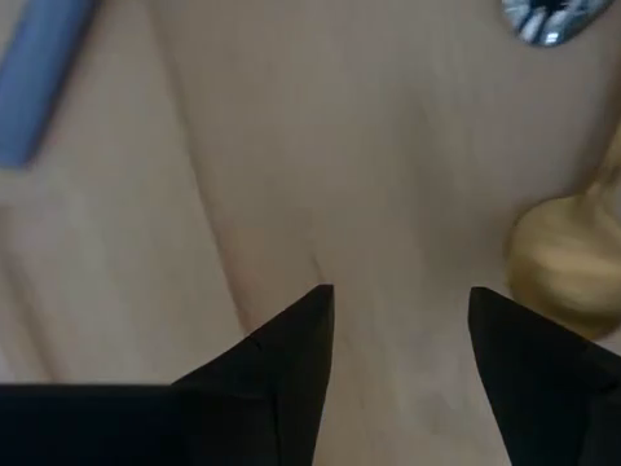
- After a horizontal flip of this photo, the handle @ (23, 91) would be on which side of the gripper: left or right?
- right
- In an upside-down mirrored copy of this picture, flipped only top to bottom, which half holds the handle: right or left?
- left
